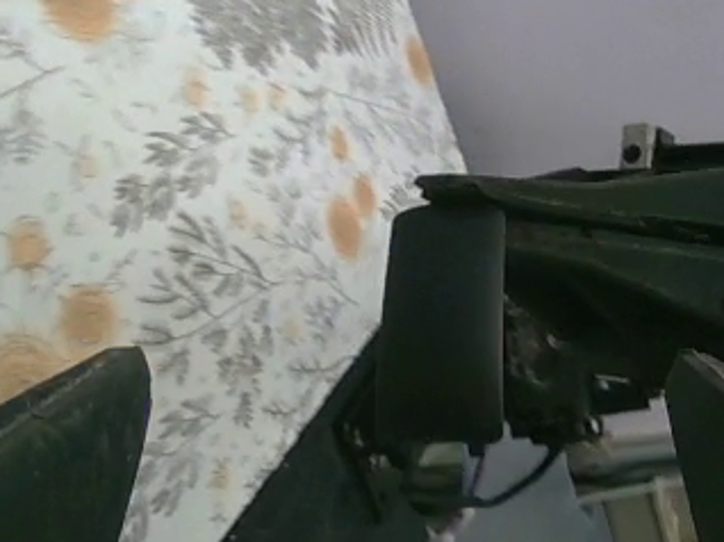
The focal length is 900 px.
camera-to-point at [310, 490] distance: 18.2 inches
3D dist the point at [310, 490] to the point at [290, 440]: 1.2 inches
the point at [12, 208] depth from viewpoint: 13.0 inches
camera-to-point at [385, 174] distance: 24.1 inches
